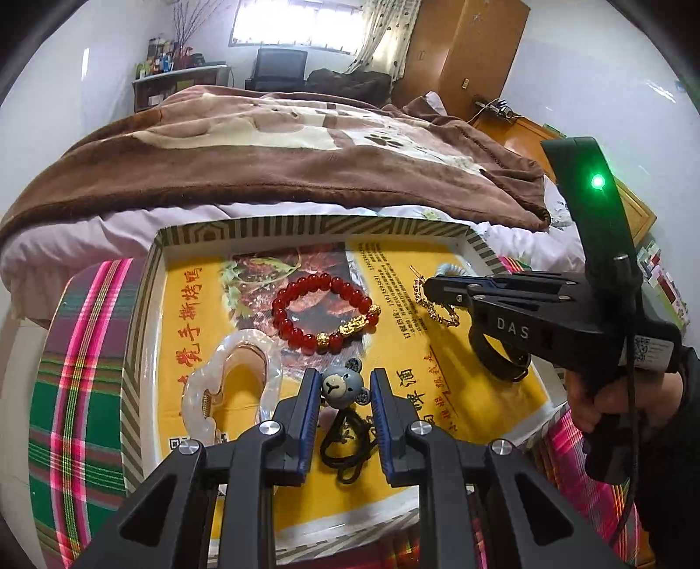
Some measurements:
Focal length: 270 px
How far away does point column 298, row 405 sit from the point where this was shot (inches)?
3.7 in.

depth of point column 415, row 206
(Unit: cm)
46.0 cm.

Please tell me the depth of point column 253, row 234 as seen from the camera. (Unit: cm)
21.8 cm.

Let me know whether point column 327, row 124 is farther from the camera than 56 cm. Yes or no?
Yes.

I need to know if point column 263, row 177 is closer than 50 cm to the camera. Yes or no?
Yes.

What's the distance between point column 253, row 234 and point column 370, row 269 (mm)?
110 mm.

